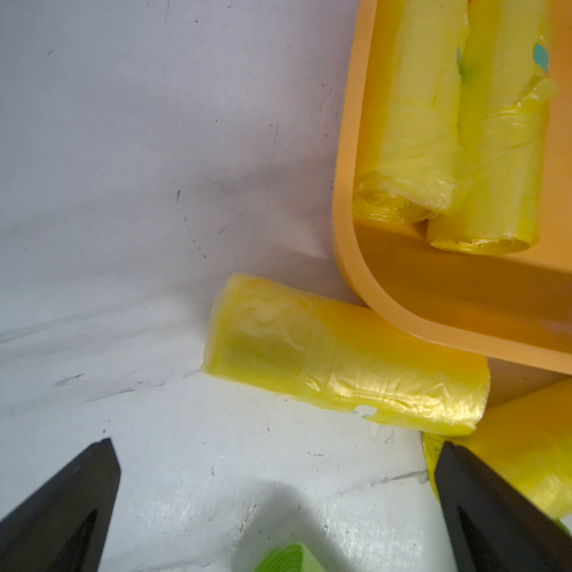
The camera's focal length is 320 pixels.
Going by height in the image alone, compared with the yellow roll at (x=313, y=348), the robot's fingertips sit lower.
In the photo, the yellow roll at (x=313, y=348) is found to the right of the gripper.
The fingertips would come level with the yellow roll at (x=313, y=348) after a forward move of 56 mm.
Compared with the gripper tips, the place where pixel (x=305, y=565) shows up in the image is lower.
